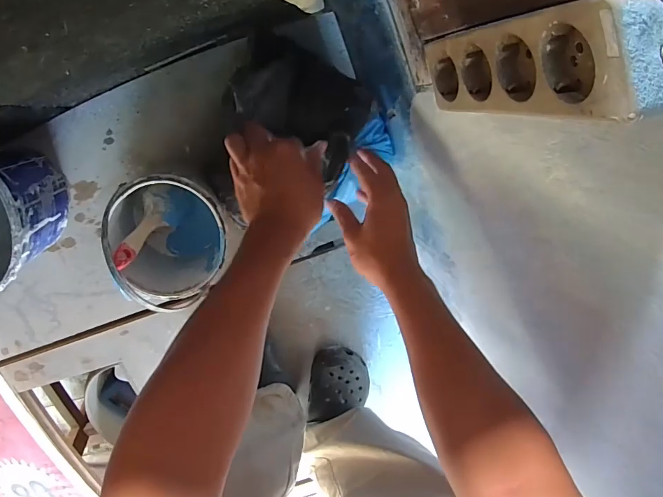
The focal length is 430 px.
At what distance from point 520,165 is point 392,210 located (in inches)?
6.65

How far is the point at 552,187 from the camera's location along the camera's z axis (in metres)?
0.28

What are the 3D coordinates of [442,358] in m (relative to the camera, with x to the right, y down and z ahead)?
(0.101, 0.100, 0.373)

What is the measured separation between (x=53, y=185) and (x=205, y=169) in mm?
240

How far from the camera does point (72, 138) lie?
1.852 feet

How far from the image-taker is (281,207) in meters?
0.40

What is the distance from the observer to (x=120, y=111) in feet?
1.87

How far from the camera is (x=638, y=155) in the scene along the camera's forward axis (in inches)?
7.17

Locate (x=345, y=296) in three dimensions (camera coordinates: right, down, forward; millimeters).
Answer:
(24, 83, 741)

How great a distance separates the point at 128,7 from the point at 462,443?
456 millimetres

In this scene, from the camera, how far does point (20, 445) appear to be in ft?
2.32

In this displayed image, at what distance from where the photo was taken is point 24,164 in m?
0.48

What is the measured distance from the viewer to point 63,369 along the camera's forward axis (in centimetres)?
67.9

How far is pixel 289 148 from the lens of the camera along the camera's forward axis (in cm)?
42.8

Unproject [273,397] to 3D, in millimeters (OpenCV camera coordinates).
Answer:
(-91, 240, 657)

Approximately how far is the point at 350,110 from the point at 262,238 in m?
0.24

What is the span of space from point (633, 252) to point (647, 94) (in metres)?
0.12
